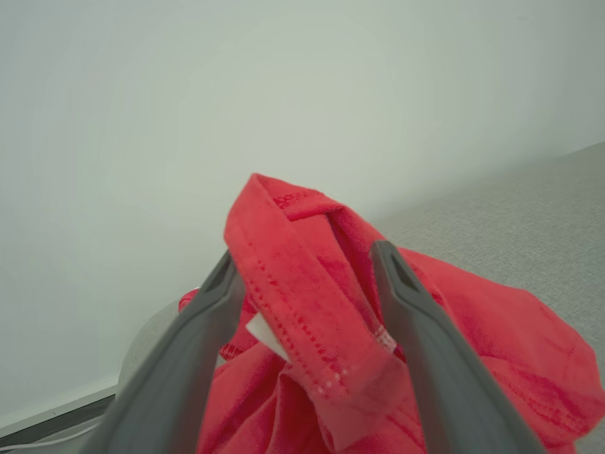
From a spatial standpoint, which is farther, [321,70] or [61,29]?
[321,70]

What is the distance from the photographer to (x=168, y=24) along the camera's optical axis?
1.027 feet

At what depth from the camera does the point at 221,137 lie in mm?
396

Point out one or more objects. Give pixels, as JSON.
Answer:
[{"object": "seat", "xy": [590, 220]}, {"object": "red clothing", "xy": [464, 328]}]

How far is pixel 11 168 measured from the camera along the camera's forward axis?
0.339 meters

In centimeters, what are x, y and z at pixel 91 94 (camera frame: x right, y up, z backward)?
(-22.8, 14.3, -32.7)

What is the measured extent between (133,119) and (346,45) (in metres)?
0.269

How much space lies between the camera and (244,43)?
344 millimetres

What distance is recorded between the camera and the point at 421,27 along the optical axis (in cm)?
39.1

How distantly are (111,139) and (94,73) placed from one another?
0.234 feet

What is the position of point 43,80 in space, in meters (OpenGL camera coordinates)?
(-0.266, 0.151, -0.306)

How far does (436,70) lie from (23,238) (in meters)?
0.593

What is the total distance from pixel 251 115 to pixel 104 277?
12.26 inches

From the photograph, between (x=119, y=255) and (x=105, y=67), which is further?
(x=119, y=255)

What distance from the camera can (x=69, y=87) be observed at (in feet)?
1.040

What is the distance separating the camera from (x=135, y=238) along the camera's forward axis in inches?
16.99

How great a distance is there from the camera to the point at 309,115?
41.3 centimetres
